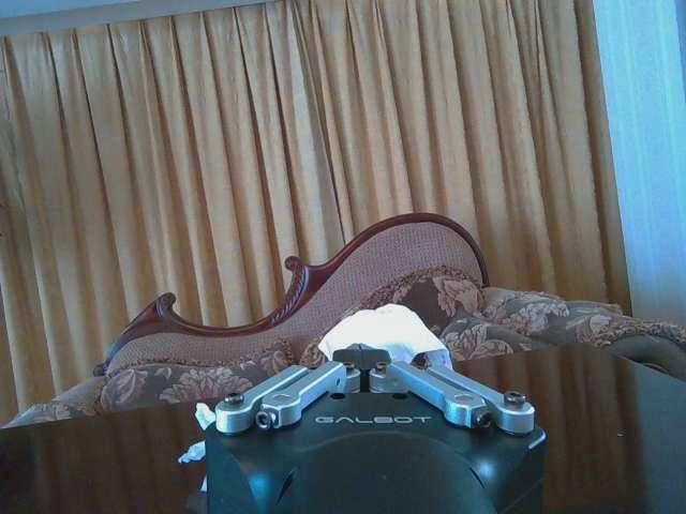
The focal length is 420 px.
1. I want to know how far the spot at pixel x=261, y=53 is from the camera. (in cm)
223.8 cm.
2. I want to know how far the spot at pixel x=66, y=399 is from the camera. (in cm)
145.2 cm.
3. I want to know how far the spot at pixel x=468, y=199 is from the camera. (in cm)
230.1 cm.
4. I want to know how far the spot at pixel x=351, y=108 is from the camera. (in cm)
229.6 cm.
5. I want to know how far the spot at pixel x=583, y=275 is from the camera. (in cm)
234.1 cm.
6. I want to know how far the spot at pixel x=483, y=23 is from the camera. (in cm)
230.1 cm.
